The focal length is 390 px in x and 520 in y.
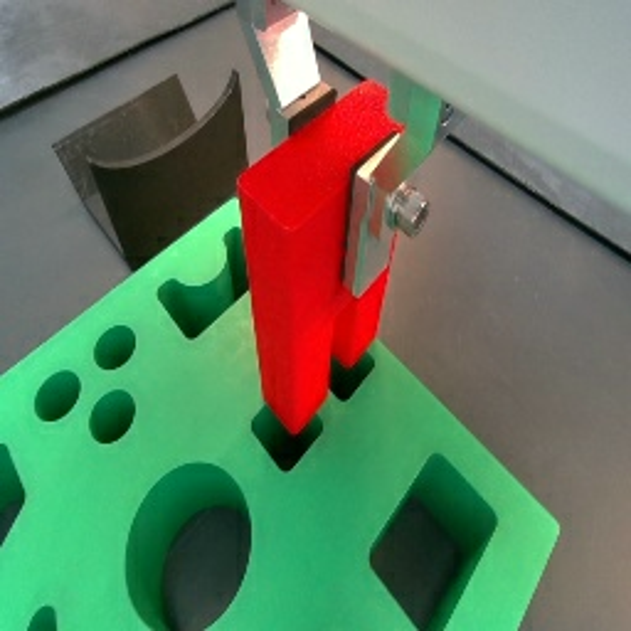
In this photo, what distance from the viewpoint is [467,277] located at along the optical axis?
29.6cm

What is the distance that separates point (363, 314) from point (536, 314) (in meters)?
0.178

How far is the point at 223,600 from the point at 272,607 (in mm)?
56

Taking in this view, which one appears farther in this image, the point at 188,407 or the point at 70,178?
the point at 70,178

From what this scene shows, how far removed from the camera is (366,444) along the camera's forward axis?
18.3cm

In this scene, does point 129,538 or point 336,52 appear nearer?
point 129,538

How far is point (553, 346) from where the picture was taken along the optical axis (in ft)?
0.880

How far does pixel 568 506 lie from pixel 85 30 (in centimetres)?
53.8

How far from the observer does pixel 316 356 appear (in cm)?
15.3

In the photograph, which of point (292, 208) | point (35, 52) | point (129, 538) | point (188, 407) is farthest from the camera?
point (35, 52)

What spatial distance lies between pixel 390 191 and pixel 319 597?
120 millimetres

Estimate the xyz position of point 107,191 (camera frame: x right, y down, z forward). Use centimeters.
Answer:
(-13.3, -6.3, 25.4)

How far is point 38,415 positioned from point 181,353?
0.072 m

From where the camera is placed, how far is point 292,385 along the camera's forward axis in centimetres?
15.2

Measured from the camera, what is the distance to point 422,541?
0.689 feet

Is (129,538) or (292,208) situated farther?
(129,538)

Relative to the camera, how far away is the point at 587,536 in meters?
0.211

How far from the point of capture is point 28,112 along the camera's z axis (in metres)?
0.393

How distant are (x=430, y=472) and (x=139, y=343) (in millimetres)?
161

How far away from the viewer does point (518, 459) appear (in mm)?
231

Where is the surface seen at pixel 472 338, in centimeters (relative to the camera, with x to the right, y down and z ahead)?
(11.5, 1.1, 27.1)

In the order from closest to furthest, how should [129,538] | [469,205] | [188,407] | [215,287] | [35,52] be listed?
[129,538] → [188,407] → [215,287] → [469,205] → [35,52]

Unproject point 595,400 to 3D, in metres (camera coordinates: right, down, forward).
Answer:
(0.187, 0.040, 0.249)
